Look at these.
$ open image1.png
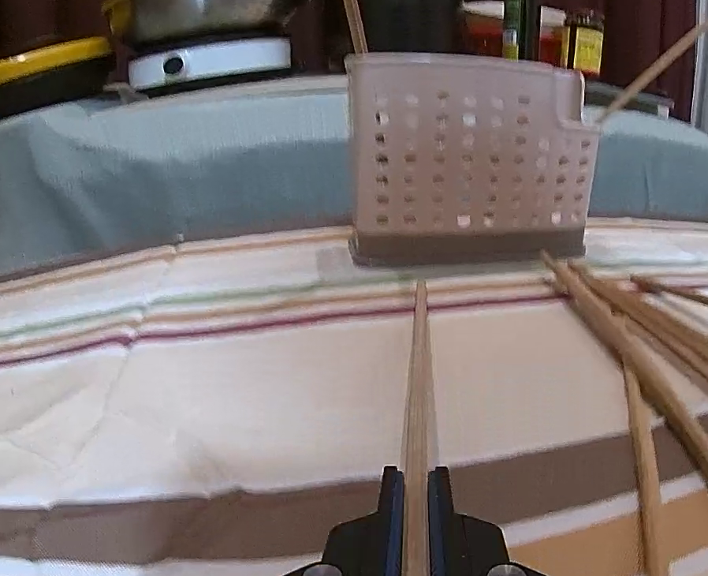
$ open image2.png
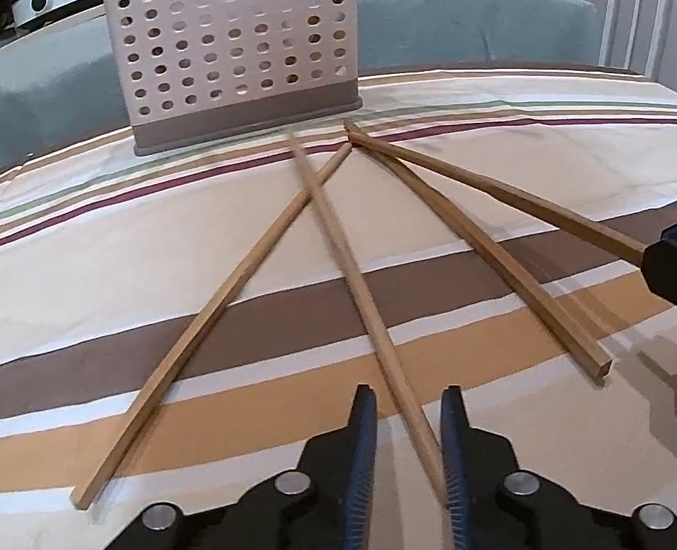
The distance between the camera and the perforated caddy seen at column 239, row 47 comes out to 279 millimeters.
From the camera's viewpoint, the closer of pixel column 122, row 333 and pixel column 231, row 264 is pixel column 122, row 333.
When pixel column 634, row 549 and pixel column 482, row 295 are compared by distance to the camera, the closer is pixel column 634, row 549.
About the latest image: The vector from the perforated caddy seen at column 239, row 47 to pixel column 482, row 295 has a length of 242 millimeters.
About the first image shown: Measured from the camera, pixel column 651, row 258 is 363 millimeters away.
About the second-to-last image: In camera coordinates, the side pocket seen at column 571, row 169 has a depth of 332 millimeters.
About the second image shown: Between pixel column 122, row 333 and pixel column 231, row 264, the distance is 58 millimeters.
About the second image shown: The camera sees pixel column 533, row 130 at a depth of 287 millimeters.
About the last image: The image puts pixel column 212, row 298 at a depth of 177 millimeters.
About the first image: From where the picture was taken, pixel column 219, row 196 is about 546 millimeters away.
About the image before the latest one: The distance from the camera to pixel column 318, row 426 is 199 millimeters.
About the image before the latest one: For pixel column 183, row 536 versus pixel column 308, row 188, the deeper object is pixel column 308, row 188.
